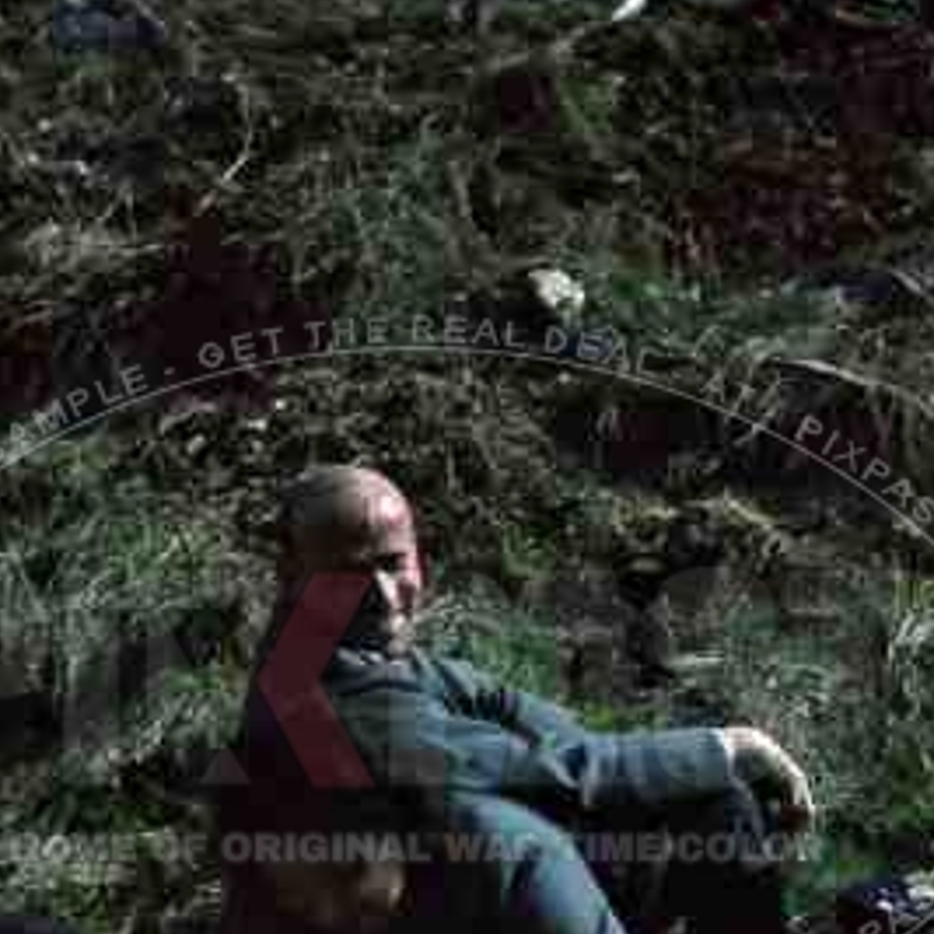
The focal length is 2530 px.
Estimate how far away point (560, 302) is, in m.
5.21
